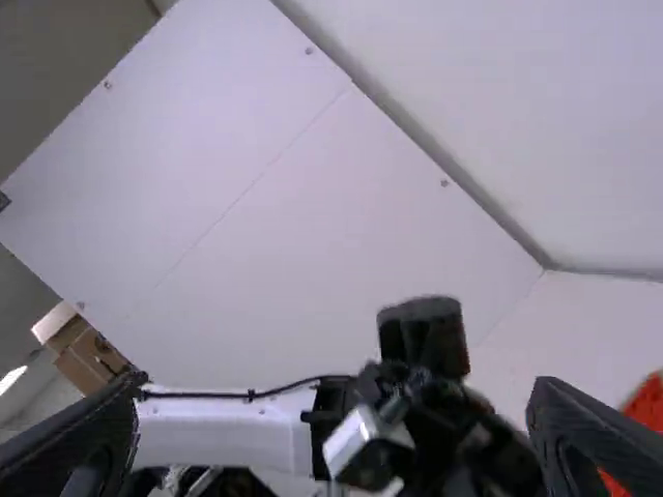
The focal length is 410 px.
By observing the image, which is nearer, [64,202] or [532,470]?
[532,470]

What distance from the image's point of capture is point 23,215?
865 mm

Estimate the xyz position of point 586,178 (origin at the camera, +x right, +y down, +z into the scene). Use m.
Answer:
(0.384, -0.113, 0.609)

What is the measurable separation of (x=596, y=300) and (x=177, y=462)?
702mm

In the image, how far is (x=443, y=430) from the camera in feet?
0.833

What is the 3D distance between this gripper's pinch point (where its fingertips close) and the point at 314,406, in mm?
268

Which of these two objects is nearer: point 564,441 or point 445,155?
point 564,441

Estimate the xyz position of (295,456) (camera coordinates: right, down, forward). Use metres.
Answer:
(-0.030, 0.166, 0.332)

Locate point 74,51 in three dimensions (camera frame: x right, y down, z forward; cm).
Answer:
(-108.7, -85.0, 168.9)

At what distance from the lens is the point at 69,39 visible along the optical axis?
65.33 inches

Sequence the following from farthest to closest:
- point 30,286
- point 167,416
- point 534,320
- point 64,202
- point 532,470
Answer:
point 30,286
point 64,202
point 534,320
point 167,416
point 532,470

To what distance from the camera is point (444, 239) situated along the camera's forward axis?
0.907 metres

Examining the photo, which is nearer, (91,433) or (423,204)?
(91,433)

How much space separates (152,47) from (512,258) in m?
0.915

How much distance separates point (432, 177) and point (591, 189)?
1.126 ft

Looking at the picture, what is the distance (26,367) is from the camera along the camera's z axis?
331.1 centimetres

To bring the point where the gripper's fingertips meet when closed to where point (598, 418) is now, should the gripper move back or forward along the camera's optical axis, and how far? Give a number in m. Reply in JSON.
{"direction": "back", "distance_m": 0.024}

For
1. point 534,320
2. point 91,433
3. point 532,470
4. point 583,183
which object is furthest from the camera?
point 534,320

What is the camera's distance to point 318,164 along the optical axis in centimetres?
89.0

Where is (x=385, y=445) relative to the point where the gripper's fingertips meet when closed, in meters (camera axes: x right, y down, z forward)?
(0.029, 0.072, 0.129)

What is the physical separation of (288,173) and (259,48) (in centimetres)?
27.9

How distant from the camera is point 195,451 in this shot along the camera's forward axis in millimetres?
341

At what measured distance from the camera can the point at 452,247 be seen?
908mm

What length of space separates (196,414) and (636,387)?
1.721 ft

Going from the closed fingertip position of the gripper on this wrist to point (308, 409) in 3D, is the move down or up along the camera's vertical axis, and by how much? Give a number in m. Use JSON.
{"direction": "down", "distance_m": 0.096}

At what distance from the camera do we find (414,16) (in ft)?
2.062

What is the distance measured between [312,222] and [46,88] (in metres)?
1.525
